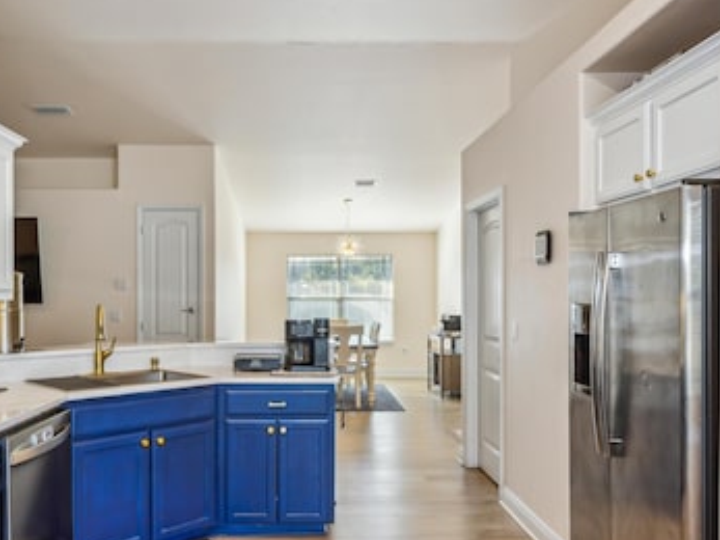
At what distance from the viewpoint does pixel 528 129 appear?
3701mm

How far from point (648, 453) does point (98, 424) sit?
2.32m

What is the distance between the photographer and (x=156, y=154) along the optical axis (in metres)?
5.97

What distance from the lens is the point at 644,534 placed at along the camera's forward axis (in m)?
2.34

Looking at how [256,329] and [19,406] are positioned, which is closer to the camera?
[19,406]

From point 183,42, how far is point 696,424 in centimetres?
382

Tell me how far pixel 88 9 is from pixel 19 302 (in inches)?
69.0

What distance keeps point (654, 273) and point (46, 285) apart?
5.37 metres

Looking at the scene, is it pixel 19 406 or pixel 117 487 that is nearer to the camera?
pixel 19 406

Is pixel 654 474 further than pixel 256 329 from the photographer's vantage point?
No

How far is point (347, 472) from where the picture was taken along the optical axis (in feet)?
15.3

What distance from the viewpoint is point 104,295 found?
579 cm

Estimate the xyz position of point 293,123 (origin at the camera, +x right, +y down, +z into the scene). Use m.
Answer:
(-0.67, -1.42, 5.96)

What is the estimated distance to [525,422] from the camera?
3645mm

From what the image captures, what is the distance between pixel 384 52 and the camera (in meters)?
4.75

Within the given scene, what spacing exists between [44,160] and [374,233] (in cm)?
577

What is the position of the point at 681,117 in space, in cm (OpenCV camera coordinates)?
(116, -55, 239)

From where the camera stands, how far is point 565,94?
321 cm

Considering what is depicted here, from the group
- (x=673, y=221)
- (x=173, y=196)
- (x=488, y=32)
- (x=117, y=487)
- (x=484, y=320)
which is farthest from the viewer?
(x=173, y=196)

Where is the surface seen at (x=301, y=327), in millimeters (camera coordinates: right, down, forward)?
(-371, 356, 3712)

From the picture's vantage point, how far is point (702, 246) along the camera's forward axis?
214cm

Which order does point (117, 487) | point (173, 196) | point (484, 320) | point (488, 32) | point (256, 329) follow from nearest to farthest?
point (117, 487) < point (488, 32) < point (484, 320) < point (173, 196) < point (256, 329)

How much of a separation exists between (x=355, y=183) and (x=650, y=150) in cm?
560
